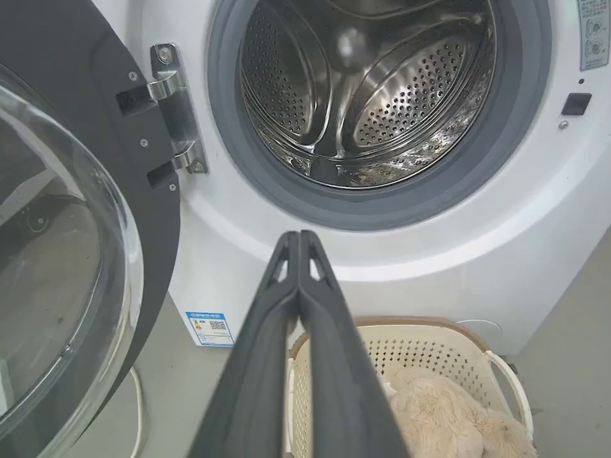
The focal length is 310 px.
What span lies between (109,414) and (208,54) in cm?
61.9

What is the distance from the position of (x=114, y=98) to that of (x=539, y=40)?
0.372 metres

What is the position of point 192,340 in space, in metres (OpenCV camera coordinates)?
(-0.238, 0.233, 0.655)

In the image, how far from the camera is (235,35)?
283 mm

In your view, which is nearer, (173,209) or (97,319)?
(97,319)

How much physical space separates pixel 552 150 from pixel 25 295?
531mm

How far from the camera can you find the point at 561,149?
12.82 inches

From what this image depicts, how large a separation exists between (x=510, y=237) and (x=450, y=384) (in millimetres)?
198

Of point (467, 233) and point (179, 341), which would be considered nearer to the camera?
point (467, 233)

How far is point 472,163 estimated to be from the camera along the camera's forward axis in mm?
359

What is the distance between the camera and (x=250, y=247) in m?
0.439

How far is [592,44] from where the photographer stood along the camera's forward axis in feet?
0.857

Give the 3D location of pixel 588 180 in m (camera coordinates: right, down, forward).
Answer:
(0.309, -0.052, 0.324)

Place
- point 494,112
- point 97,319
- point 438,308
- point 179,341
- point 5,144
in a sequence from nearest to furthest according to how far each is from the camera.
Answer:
point 5,144, point 97,319, point 494,112, point 438,308, point 179,341

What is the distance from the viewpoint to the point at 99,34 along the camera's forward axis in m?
0.226

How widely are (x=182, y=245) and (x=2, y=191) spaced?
243mm

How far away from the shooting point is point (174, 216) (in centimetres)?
34.1

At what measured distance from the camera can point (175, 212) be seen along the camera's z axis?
0.341 m

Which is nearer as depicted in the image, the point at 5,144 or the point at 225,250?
the point at 5,144

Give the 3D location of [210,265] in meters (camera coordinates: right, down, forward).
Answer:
(-0.141, 0.054, 0.461)

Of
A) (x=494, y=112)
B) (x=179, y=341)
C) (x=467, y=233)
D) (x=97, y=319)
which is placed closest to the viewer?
(x=97, y=319)

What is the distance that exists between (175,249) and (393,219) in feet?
0.882

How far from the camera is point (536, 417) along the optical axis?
50.6 centimetres
